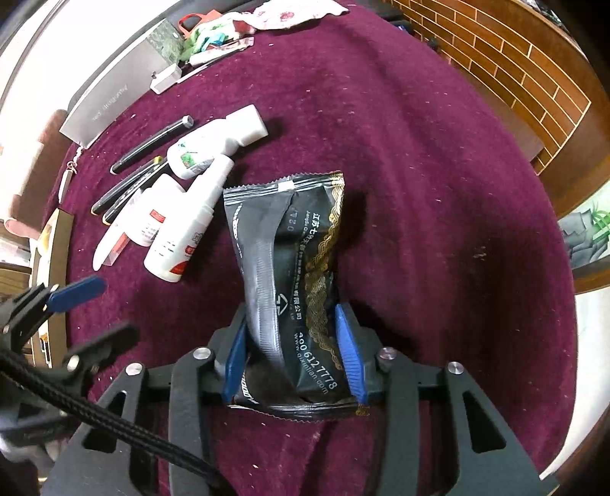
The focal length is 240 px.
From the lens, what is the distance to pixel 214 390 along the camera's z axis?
0.208ft

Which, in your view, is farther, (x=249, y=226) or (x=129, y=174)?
(x=129, y=174)

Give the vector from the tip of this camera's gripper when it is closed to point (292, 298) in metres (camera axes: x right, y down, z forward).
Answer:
(-0.002, -0.016, -0.032)

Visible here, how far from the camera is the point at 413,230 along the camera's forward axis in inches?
4.72

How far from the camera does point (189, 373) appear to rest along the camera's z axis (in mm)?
65

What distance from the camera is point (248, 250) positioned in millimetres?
100

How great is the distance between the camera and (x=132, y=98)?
0.29 meters

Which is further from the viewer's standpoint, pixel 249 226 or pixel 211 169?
pixel 211 169

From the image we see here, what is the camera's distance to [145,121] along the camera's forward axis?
259 millimetres

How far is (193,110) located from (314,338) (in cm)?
26.8

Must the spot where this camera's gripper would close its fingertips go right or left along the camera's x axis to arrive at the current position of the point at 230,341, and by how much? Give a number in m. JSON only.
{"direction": "left", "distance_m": 0.026}

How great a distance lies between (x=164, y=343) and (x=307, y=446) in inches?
5.10

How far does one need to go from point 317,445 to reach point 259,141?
21.7 cm

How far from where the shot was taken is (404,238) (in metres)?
0.12

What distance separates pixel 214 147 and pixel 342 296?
0.14m

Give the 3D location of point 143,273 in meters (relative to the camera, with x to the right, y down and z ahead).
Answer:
(-0.134, 0.020, 0.178)

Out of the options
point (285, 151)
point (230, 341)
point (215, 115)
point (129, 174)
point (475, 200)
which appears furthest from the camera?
point (129, 174)

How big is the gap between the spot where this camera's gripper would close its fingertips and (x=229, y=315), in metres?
0.05

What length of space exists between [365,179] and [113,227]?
23.8 cm

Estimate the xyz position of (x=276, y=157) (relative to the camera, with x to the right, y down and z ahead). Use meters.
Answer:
(-0.013, -0.069, 0.163)

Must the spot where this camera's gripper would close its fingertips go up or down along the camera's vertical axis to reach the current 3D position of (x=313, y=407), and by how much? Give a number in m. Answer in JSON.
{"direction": "down", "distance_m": 0.032}

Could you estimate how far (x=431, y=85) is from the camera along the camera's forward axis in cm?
13.2

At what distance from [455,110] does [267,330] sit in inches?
7.65

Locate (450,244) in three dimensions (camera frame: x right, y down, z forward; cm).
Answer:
(8.7, -0.3, 11.1)

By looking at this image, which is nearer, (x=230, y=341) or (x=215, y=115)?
(x=230, y=341)

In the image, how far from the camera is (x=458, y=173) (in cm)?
11.5

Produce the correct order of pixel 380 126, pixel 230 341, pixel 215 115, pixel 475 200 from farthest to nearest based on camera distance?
pixel 215 115 → pixel 380 126 → pixel 475 200 → pixel 230 341
